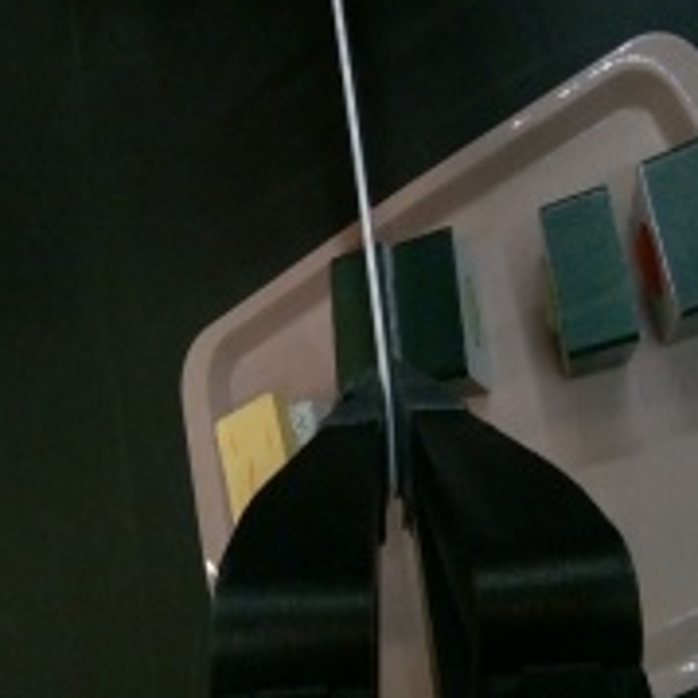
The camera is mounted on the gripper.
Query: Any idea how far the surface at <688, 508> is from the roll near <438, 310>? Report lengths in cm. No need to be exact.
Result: 9 centimeters
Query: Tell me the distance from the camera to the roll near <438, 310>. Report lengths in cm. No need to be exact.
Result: 19 centimeters
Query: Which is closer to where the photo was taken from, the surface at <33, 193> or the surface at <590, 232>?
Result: The surface at <590, 232>
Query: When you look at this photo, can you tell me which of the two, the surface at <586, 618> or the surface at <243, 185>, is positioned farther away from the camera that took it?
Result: The surface at <243, 185>
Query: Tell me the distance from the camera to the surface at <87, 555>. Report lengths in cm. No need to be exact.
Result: 28 centimeters
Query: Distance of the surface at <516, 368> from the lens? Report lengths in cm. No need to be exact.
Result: 22 centimeters
